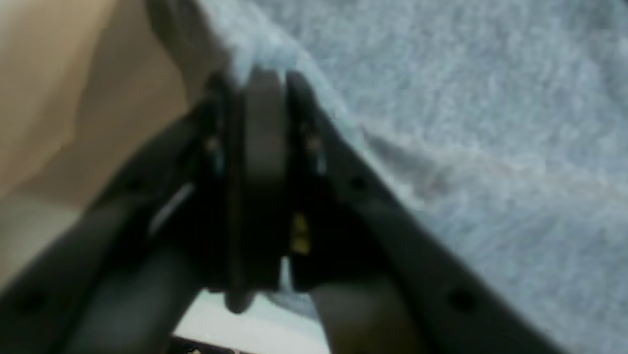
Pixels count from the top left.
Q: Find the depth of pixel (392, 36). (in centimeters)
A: Looks like 15.8 cm.
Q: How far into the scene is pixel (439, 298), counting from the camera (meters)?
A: That's 0.068 m.
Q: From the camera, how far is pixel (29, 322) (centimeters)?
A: Roughly 5.9 cm from the viewpoint.
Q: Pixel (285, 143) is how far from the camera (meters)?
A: The depth is 0.099 m.
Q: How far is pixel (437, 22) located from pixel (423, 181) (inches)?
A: I get 2.0 in.
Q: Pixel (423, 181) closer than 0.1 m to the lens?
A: nope
